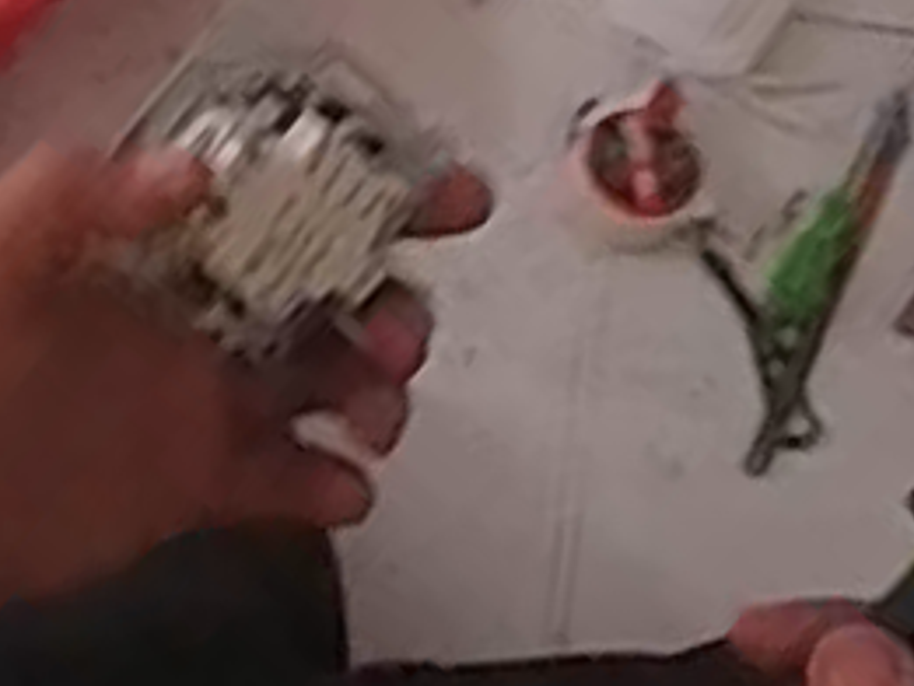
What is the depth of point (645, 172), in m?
0.948
